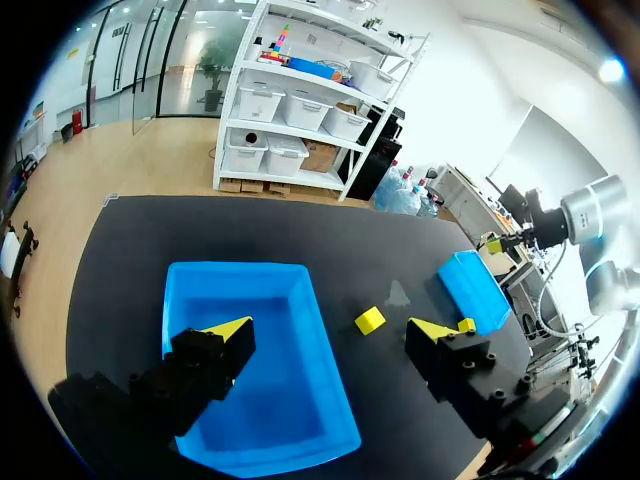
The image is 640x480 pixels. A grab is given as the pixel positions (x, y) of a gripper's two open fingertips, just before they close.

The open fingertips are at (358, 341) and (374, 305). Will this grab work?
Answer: Yes

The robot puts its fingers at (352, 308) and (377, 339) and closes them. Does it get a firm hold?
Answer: Yes

